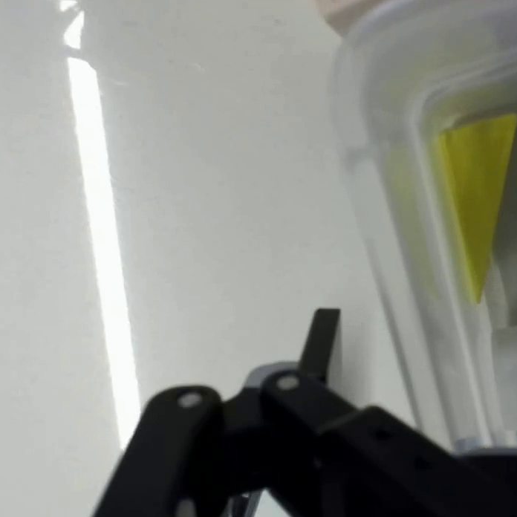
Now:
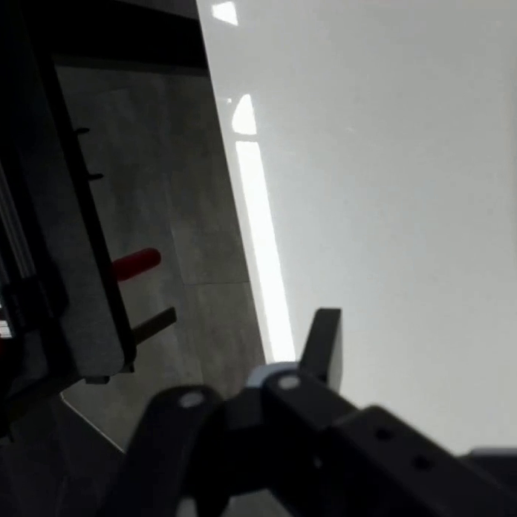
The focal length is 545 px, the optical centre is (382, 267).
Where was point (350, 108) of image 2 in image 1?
out of view
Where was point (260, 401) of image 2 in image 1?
on the gripper
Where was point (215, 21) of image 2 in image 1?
out of view
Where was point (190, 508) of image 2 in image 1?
on the gripper
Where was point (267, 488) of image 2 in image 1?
on the gripper
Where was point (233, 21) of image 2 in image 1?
out of view
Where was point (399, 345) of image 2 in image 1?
out of view
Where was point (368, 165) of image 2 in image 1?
out of view
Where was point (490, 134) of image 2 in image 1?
out of view
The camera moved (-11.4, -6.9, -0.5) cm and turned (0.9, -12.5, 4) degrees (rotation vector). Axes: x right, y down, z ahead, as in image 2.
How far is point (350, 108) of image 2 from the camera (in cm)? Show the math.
In image 1: out of view, so can't triangulate
Estimated depth: about 22.7 cm
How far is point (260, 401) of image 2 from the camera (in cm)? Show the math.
In image 1: it moves with the camera, so can't triangulate
Estimated depth: about 11.4 cm
